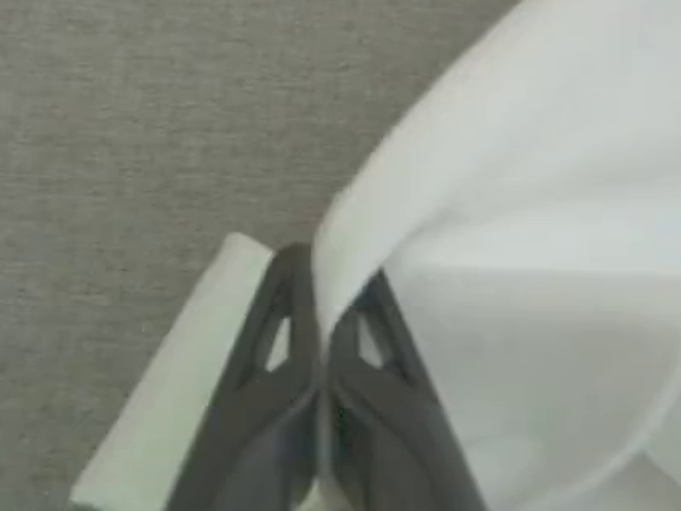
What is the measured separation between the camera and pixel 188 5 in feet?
0.592

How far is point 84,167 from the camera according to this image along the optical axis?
16.6cm

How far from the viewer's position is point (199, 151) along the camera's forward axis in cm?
16.8

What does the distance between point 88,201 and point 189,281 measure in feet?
0.094

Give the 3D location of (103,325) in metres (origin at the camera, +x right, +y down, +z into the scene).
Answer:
(-0.048, 0.014, 0.156)

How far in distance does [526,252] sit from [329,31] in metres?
0.069

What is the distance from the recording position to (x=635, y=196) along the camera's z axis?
0.167m

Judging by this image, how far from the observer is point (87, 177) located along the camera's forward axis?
0.165 m

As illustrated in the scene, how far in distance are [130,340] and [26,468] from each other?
0.031 meters

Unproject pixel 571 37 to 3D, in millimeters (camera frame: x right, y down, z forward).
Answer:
(46, -44, 158)

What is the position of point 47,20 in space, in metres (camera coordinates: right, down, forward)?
(-0.069, -0.056, 0.177)

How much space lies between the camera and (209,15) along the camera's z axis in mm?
180

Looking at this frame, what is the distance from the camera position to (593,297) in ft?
0.492

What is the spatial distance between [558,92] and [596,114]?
13 mm

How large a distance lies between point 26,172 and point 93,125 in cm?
1.8

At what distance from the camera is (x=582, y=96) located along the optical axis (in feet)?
0.539

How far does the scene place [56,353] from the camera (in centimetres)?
15.4
